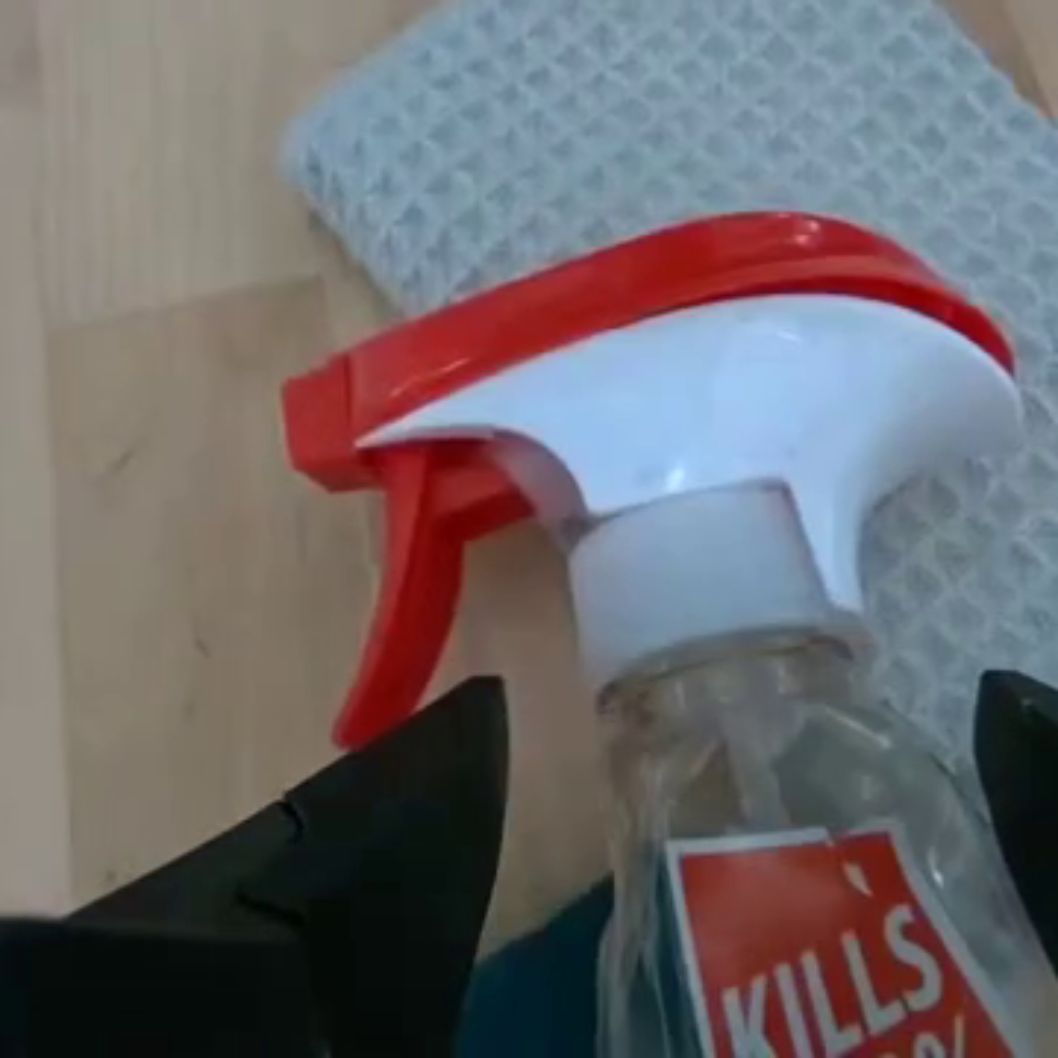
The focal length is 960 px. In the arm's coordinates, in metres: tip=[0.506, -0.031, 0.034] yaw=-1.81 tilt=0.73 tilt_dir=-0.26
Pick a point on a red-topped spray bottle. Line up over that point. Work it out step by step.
Red-topped spray bottle: at (680, 398)
Spot straight below the gripper: (733, 705)
Error right in the picture: about -0.006 m
Error up in the picture: about 0.030 m
Picture right, in the arm's axes = (cos(yaw), sin(yaw)) = (cos(-1.81), sin(-1.81)) = (-0.237, -0.972)
Picture up, in the arm's axes = (-sin(yaw), cos(yaw)) = (0.972, -0.237)
Move = error right * picture right + error up * picture up = -0.006 * (-0.237, -0.972) + 0.030 * (0.972, -0.237) = (0.031, -0.001) m
Goal = tip + move = (0.506, -0.031) + (0.031, -0.001) = (0.537, -0.032) m
Distance to move = sqrt(0.031^2 + (-0.001)^2) = 0.031 m
Already lined up (within 0.02 m)? 0.031 >= 0.02, so no
